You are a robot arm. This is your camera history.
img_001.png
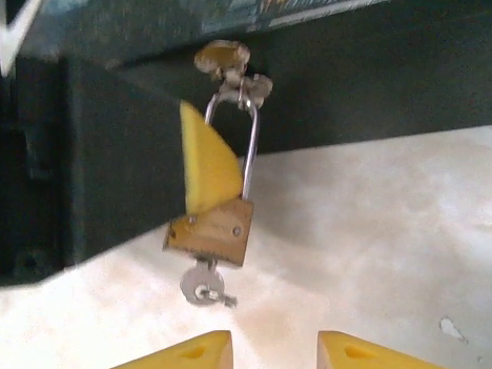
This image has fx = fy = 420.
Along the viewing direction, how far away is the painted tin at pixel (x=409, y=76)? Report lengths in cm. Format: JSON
{"value_cm": 17.1}
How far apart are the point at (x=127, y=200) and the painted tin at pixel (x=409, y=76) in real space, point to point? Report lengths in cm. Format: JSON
{"value_cm": 12.5}
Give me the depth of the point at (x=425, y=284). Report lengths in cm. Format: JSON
{"value_cm": 16.6}
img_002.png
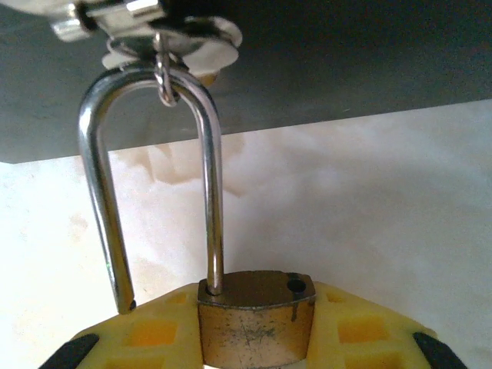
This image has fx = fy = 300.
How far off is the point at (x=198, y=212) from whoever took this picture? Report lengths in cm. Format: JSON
{"value_cm": 10.8}
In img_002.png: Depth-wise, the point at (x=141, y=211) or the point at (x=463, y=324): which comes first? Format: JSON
{"value": "point at (x=463, y=324)"}
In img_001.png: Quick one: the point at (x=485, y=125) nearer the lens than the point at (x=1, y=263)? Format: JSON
{"value": false}
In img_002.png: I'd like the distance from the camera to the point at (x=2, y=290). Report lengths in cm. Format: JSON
{"value_cm": 12.9}
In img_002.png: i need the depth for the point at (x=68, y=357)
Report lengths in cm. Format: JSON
{"value_cm": 5.6}
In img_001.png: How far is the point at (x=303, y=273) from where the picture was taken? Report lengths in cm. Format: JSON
{"value_cm": 19.1}
